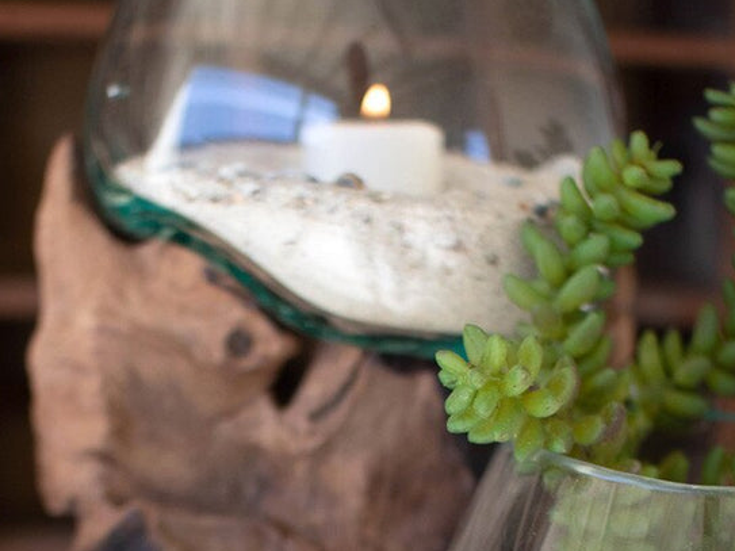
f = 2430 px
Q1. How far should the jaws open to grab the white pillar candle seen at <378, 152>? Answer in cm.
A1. 3.6 cm

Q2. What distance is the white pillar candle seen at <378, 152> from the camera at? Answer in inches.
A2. 24.4 in

